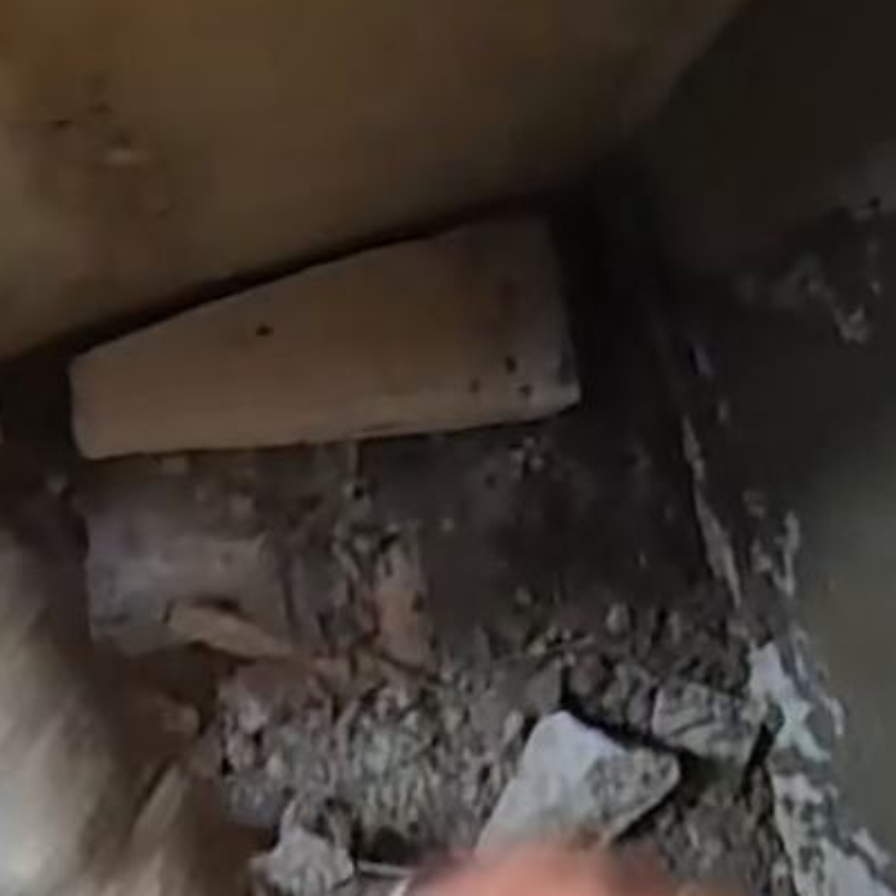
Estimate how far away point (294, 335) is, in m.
0.976
